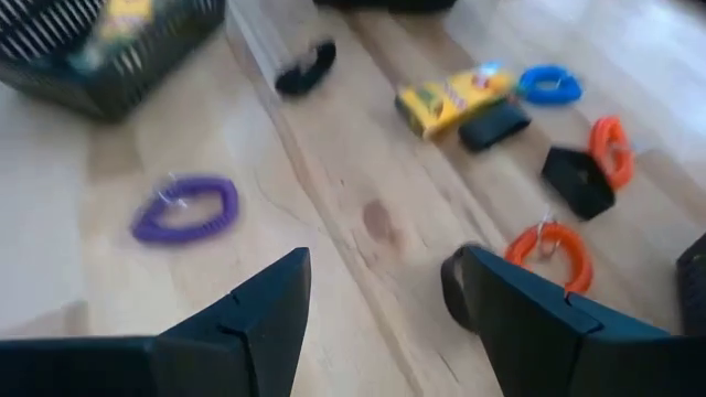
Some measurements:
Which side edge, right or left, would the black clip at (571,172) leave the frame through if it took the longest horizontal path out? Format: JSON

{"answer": "left"}

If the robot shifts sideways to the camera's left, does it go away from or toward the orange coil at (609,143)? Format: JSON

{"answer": "away from"}

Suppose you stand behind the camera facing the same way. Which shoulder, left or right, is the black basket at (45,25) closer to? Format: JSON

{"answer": "left"}

